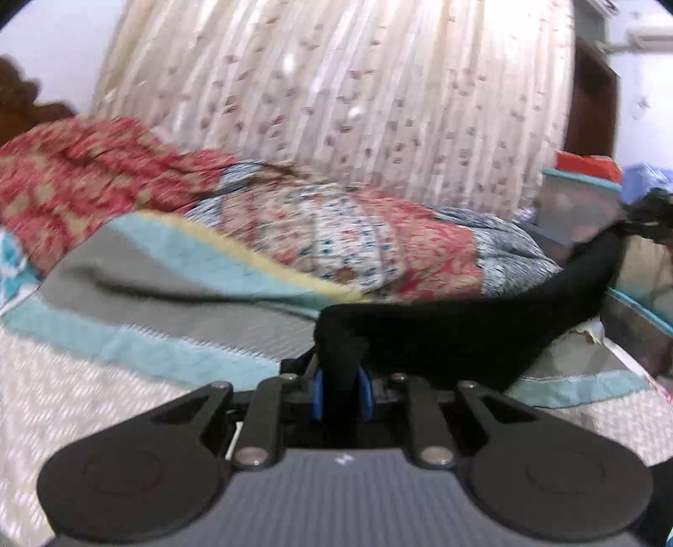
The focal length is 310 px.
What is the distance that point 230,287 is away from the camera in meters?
0.51

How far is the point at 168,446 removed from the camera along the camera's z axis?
0.06m

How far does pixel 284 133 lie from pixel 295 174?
0.33 metres

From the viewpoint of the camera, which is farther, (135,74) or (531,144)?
(531,144)

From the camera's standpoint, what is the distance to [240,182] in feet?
2.43

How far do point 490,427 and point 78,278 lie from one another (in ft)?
2.07

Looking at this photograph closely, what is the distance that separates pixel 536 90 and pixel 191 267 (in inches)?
63.25

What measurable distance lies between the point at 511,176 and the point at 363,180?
70.0cm

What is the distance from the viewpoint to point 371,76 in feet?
3.17

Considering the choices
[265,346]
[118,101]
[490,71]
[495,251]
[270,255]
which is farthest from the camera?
[490,71]

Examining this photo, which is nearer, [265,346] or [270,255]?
[265,346]

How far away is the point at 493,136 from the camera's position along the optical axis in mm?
1130

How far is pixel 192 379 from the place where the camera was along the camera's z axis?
0.35m

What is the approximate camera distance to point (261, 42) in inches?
33.37

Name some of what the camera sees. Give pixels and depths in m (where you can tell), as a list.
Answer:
- black pants (463,332)
- flowered curtain (337,92): 0.980 m

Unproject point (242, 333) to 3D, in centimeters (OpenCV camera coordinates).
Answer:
(-15.7, 6.7, 46.0)

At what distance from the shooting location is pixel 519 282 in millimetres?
698

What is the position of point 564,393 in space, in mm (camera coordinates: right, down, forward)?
(402, 189, 450)
